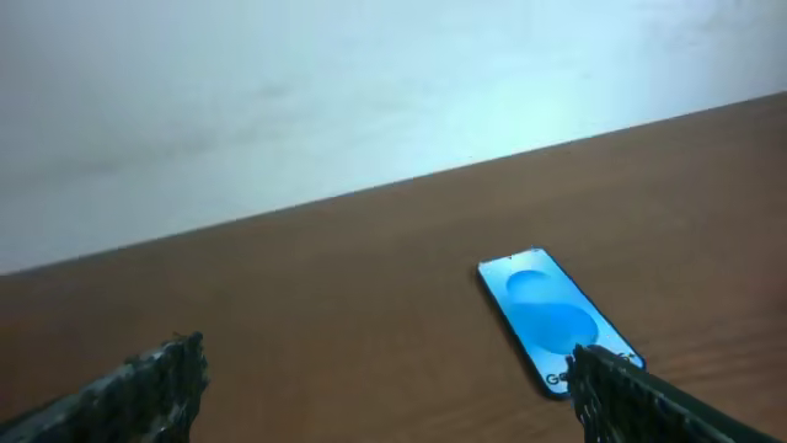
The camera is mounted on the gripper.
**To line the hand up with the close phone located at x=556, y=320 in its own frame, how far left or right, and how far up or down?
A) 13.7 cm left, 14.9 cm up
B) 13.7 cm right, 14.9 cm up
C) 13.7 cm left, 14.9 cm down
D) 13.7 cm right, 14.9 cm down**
D) 13.7 cm right, 14.9 cm down

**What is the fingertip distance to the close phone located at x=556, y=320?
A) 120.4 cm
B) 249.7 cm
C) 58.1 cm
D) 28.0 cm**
D) 28.0 cm

